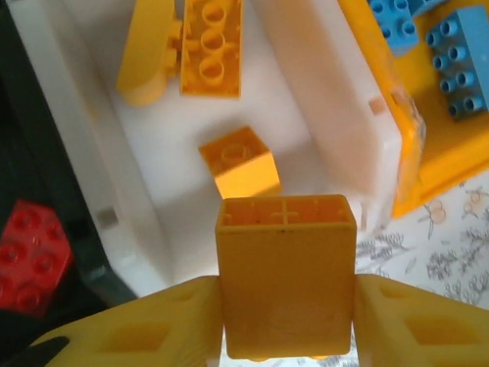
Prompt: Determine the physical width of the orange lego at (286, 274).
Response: 3.1 cm

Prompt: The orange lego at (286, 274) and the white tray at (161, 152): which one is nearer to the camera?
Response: the orange lego

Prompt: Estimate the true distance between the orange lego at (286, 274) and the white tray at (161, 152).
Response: 14.6 cm

